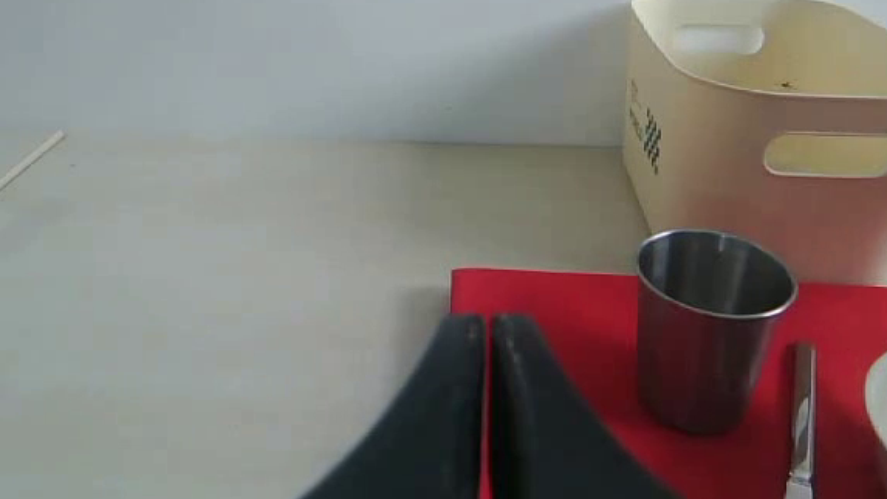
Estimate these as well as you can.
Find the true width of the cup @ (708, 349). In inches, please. Around 2.5 in, I'd say.
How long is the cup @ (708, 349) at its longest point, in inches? Best guess, 4.1 in.
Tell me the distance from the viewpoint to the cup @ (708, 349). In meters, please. The camera is 0.355 m from the cup @ (708, 349).
